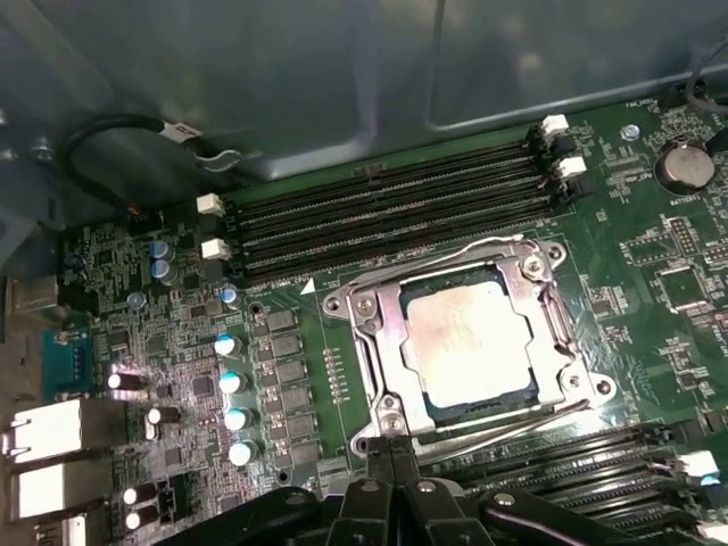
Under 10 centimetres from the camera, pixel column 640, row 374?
No.
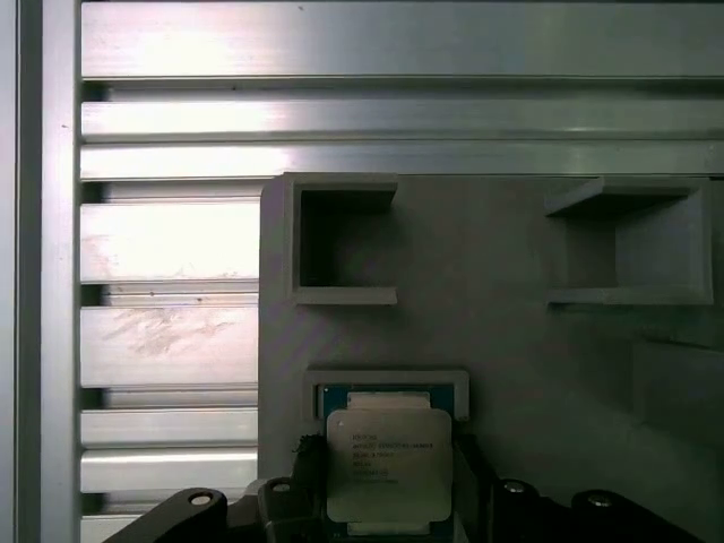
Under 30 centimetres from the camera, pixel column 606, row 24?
Yes.
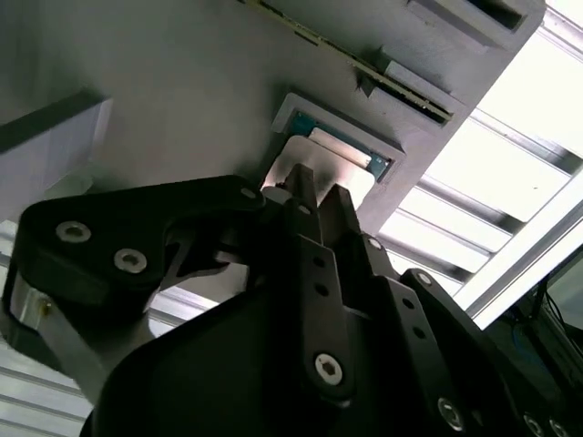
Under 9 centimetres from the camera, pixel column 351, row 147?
No.
